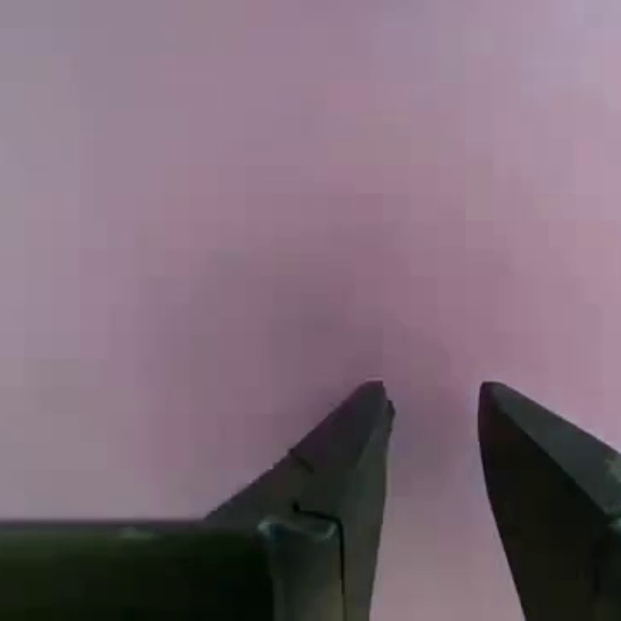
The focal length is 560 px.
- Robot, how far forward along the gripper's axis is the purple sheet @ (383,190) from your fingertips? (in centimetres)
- 1.7 centimeters
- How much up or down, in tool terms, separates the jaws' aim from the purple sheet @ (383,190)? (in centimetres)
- Up by 4.1 centimeters
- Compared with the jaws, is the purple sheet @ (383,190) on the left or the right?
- Left
